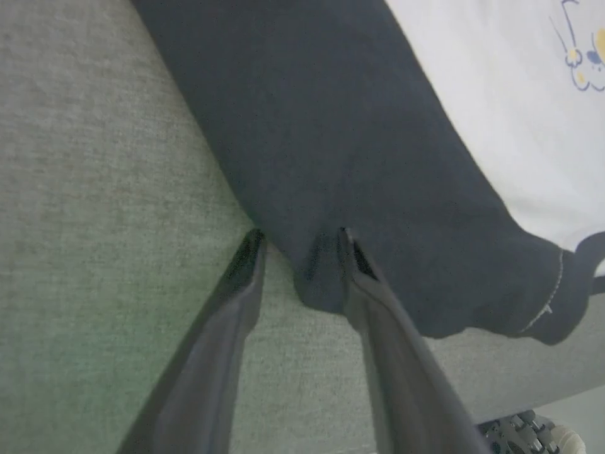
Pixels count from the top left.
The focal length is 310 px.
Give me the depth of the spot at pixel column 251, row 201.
10.8 cm

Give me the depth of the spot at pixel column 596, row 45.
19.4 cm

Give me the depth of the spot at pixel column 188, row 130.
9.9 cm

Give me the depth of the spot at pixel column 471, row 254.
15.9 cm

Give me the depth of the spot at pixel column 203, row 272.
10.3 cm

